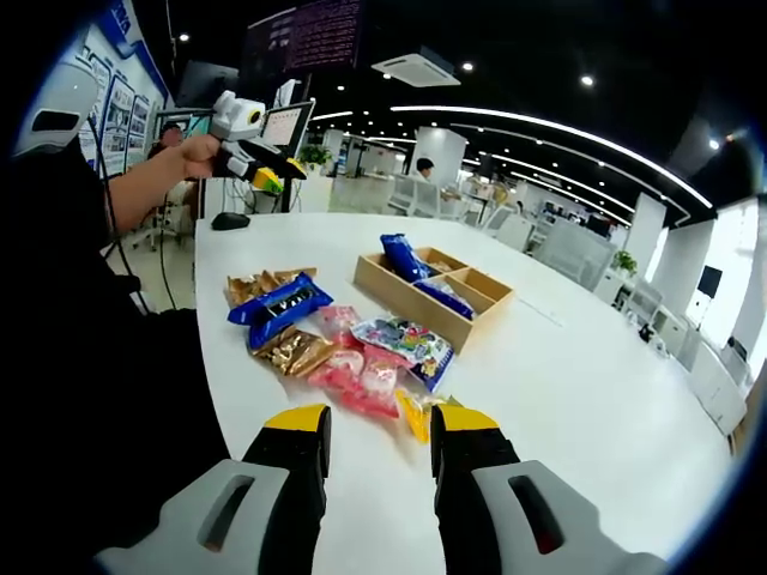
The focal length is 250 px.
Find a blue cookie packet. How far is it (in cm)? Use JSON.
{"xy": [276, 310], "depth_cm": 23.7}
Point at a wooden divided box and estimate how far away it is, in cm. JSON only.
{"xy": [376, 278], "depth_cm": 36.8}
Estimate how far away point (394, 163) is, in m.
4.84
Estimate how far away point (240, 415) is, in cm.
16.1
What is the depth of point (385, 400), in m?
0.19
